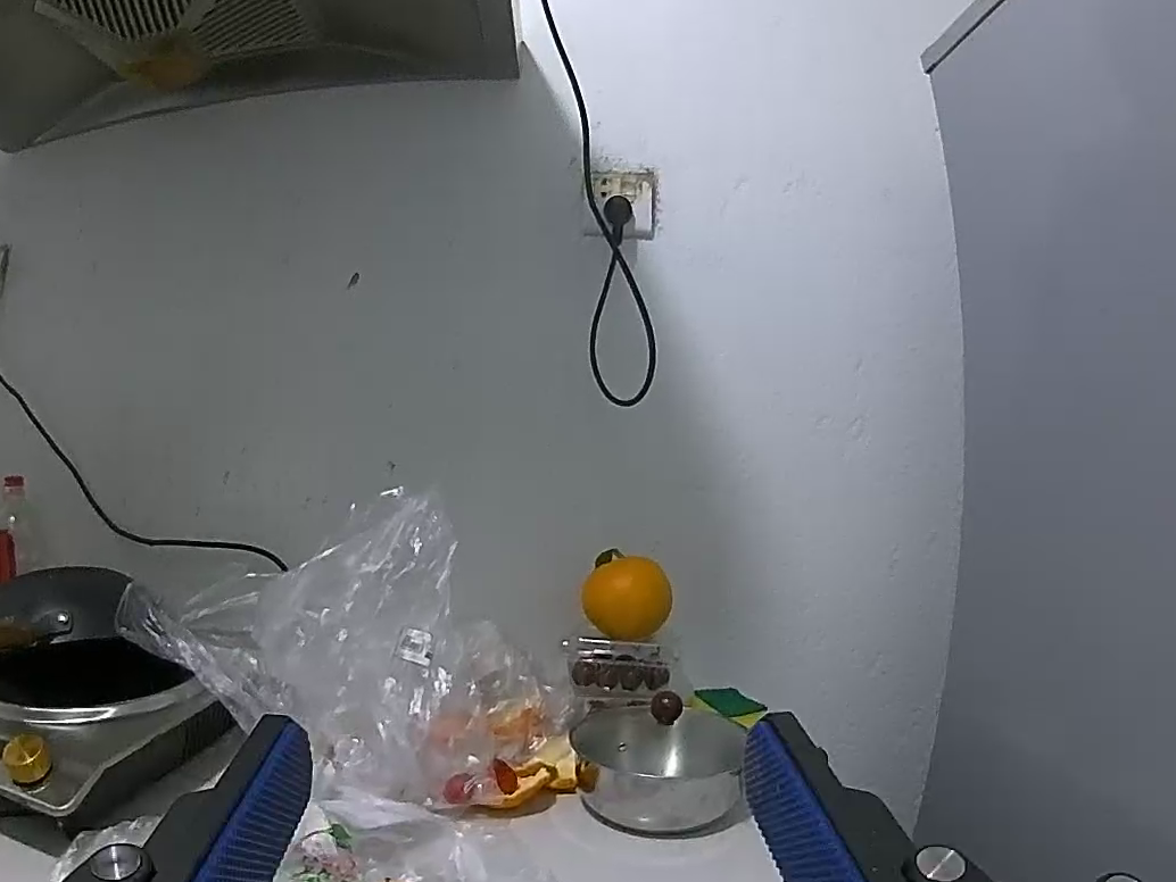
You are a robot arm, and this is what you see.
Q: Of the two, the orange at (628, 601) and the stove at (110, 750), which one is farther back? Return JSON.
A: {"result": "orange"}
Q: Please work out how wide the orange at (628, 601) is. Measure in centimeters. Return JSON.
A: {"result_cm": 9.2}
